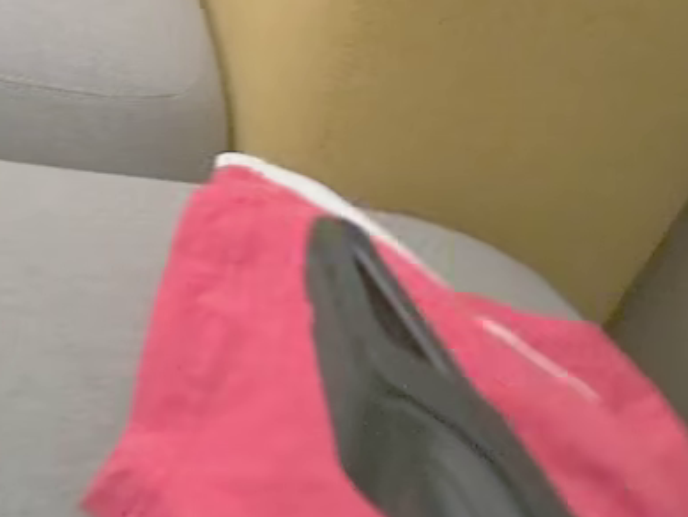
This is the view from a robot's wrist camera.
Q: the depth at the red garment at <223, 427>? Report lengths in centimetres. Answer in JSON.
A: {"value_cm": 26.3}
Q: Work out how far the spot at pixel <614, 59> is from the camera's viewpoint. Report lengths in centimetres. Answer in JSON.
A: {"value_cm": 59.5}
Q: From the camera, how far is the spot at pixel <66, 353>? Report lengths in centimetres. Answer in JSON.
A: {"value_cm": 33.3}
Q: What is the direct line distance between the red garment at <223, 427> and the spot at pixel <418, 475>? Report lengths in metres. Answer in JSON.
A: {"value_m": 0.187}
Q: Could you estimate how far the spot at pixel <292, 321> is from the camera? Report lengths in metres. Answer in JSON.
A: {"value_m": 0.281}
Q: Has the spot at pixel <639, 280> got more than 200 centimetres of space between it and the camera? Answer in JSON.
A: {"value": false}
